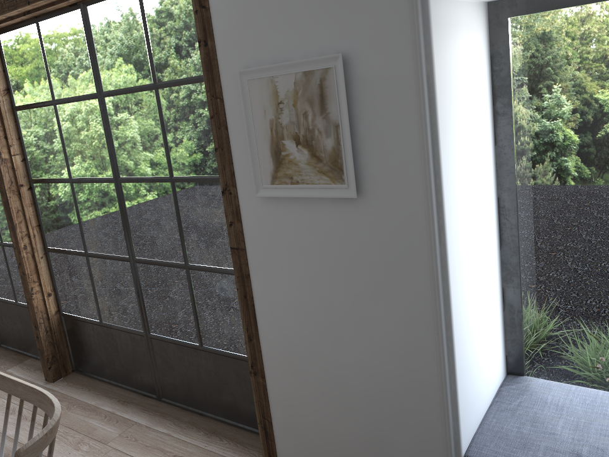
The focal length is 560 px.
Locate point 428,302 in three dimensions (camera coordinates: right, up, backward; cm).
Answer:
(40, -24, -185)

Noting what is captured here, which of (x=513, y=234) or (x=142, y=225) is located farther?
(x=142, y=225)

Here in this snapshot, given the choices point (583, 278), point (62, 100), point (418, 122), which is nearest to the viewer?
point (418, 122)

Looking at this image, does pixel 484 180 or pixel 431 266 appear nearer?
pixel 431 266

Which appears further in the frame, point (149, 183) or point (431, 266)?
point (149, 183)

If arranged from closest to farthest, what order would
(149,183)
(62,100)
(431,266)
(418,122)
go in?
(418,122) → (431,266) → (149,183) → (62,100)

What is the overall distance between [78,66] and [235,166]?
1.20m

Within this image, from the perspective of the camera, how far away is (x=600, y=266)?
210 centimetres

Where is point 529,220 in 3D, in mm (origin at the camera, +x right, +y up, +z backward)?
(867, 31, -2192)

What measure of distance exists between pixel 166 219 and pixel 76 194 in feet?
2.34

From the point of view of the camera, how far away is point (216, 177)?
240 centimetres

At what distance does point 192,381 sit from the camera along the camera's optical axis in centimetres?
291

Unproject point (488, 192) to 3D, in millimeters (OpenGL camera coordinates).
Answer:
(686, 136, -2114)

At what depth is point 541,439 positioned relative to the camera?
6.51 ft

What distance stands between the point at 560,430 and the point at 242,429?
1459mm

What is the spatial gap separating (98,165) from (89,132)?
6.9 inches

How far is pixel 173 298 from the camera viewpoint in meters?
2.81

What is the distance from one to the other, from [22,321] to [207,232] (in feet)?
6.78

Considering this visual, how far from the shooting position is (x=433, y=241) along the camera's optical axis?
1.76 metres

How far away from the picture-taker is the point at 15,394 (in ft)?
5.90

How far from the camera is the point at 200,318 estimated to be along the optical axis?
274 cm

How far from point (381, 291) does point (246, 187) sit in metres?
0.65

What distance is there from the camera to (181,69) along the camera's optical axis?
2.34 metres
